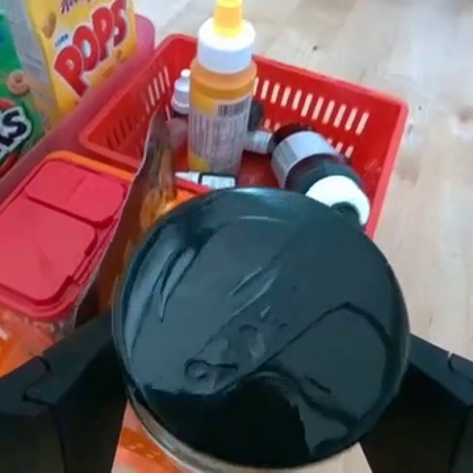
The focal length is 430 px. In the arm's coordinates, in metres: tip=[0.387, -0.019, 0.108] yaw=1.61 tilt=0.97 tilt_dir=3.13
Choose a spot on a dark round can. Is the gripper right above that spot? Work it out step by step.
Dark round can: at (260, 322)
Where the gripper would land: (226, 315)
Gap right in the picture ≈ 0.000 m
Gap up in the picture ≈ -0.018 m
Picture right, in the arm's axes = (cos(yaw), sin(yaw)) = (cos(1.61), sin(1.61)) = (-0.039, 0.999)
Picture up, in the arm's axes = (-sin(yaw), cos(yaw)) = (-0.999, -0.039)
Move = gap right × picture right + gap up × picture up = 0.000 × (-0.039, 0.999) + (-0.018) × (-0.999, -0.039) = (0.018, 0.001) m
Target = tip + move = (0.387, -0.019) + (0.018, 0.001) = (0.405, -0.018) m
Length of the move = √(0.018² + 0.001²) = 0.018 m
Lined up (within 0.02 m)? 0.018 < 0.02, so yes
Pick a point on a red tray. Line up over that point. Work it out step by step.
Red tray: at (355, 125)
Where the gripper would land: (226, 315)
Gap right in the picture ≈ 0.097 m
Gap up in the picture ≈ 0.158 m
Picture right, in the arm's axes = (cos(yaw), sin(yaw)) = (cos(1.61), sin(1.61)) = (-0.039, 0.999)
Picture up, in the arm's axes = (-sin(yaw), cos(yaw)) = (-0.999, -0.039)
Move = gap right × picture right + gap up × picture up = 0.097 × (-0.039, 0.999) + 0.158 × (-0.999, -0.039) = (-0.162, 0.091) m
Target = tip + move = (0.387, -0.019) + (-0.162, 0.091) = (0.225, 0.072) m
Length of the move = √((-0.162)² + 0.091²) = 0.186 m
Lined up before the move (within 0.02 m)? 0.186 ≥ 0.02, so no
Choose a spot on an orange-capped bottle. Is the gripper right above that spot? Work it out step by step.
Orange-capped bottle: at (220, 86)
Where the gripper would land: (226, 315)
Gap right in the picture ≈ 0.008 m
Gap up in the picture ≈ 0.136 m
Picture right, in the arm's axes = (cos(yaw), sin(yaw)) = (cos(1.61), sin(1.61)) = (-0.039, 0.999)
Picture up, in the arm's axes = (-sin(yaw), cos(yaw)) = (-0.999, -0.039)
Move = gap right × picture right + gap up × picture up = 0.008 × (-0.039, 0.999) + 0.136 × (-0.999, -0.039) = (-0.136, 0.003) m
Target = tip + move = (0.387, -0.019) + (-0.136, 0.003) = (0.251, -0.016) m
Length of the move = √((-0.136)² + 0.003²) = 0.136 m
Lined up (within 0.02 m)? 0.136 ≥ 0.02, so no
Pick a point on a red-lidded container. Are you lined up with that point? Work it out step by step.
Red-lidded container: at (46, 243)
Where the gripper would land: (226, 315)
Gap right in the picture ≈ -0.059 m
Gap up in the picture ≈ 0.038 m
Picture right, in the arm's axes = (cos(yaw), sin(yaw)) = (cos(1.61), sin(1.61)) = (-0.039, 0.999)
Picture up, in the arm's axes = (-sin(yaw), cos(yaw)) = (-0.999, -0.039)
Move = gap right × picture right + gap up × picture up = -0.059 × (-0.039, 0.999) + 0.038 × (-0.999, -0.039) = (-0.036, -0.060) m
Target = tip + move = (0.387, -0.019) + (-0.036, -0.060) = (0.351, -0.079) m
Length of the move = √((-0.036)² + (-0.060)²) = 0.070 m
Lined up (within 0.02 m)? 0.070 ≥ 0.02, so no
